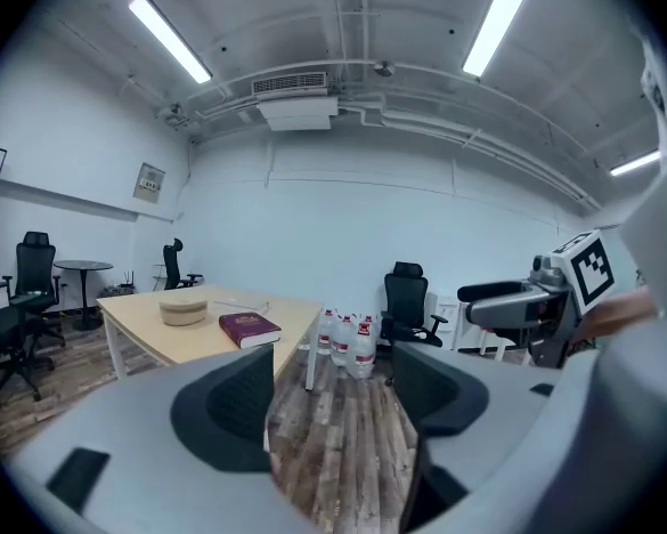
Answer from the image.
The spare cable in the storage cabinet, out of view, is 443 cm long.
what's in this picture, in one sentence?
A wide-angle gripper camera view of an office-like room with a wooden table, black chairs, bottles on the floor and another robot gripper on the right.
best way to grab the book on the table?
Grip it across the spine and keep it closed.
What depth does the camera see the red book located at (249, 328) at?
55 centimeters
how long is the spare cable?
443 cm
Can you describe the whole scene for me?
A gripper's grey and black jaws fill the foreground of a fisheye view of a white-walled room with a wood-look floor. A light wood table holds a dark red book and a round beige container, with large clear bottles with red caps on the floor beside it. Black office chairs stand around the room, and there are pipes and strip lights on the ceiling.
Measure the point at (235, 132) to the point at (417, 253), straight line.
341 centimeters
